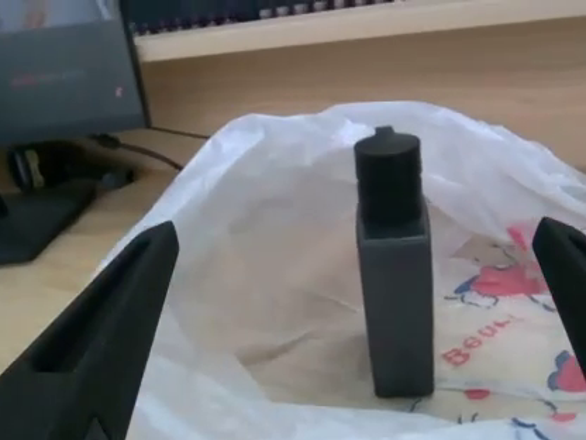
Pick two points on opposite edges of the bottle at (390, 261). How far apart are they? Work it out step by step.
Real size ≈ 3.3 cm
Edges: (359, 264), (431, 259)
Apparent size = √((431 - 359)² + (264 - 259)²) = 72 px
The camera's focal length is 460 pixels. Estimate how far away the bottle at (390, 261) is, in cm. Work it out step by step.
Depth = focal length × real size / apparent size = 460 × 3.3 / 72 = 21.1 cm
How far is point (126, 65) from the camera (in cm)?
43.6
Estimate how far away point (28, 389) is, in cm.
7.2
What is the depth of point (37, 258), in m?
0.47
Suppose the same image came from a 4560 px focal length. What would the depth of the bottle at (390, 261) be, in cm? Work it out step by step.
Depth = focal length × real size / apparent size = 4560 × 3.3 / 72 = 209.0 cm
